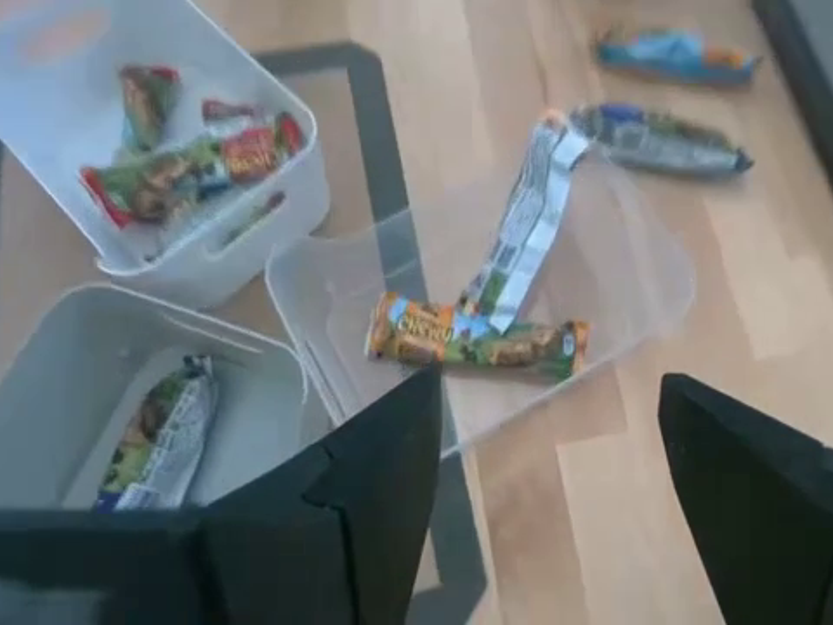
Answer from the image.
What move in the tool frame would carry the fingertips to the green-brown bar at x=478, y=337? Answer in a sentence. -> In the gripper's frame, the offset from the fingertips to the green-brown bar at x=478, y=337 is 2.3 cm to the left, 8.0 cm down and 21.7 cm forward.
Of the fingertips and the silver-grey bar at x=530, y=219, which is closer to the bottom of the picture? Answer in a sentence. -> The fingertips are closer to the bottom edge than the silver-grey bar at x=530, y=219.
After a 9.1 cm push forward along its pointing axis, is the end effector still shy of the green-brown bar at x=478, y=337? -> yes
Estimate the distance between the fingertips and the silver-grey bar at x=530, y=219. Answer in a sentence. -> The distance from the fingertips to the silver-grey bar at x=530, y=219 is 23.0 cm.
